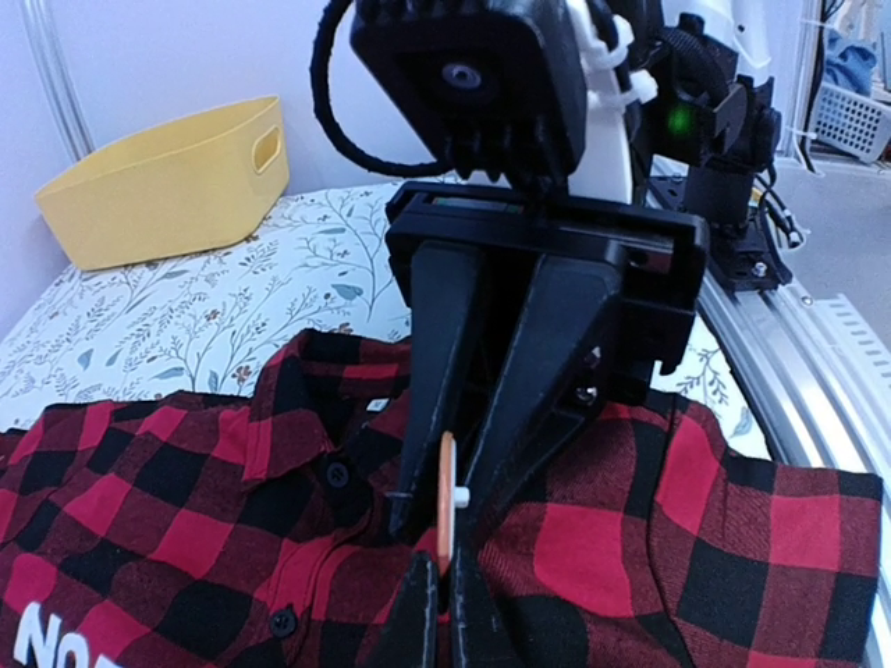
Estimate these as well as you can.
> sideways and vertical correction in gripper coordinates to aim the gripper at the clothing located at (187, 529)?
13.3 centimetres to the left, 9.7 centimetres down.
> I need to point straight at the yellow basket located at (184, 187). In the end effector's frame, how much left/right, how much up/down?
24.5 centimetres to the left, 3.9 centimetres up.
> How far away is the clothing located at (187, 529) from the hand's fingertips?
Roughly 18.3 centimetres.
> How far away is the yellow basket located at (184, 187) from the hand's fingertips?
Roughly 42.7 centimetres.
